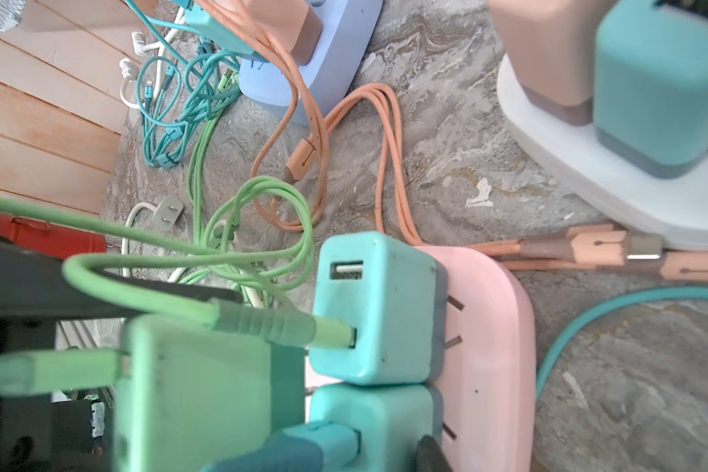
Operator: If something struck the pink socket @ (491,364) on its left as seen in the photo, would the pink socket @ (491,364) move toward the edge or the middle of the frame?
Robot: The edge.
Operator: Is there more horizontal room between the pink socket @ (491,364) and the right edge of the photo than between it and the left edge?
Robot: No.
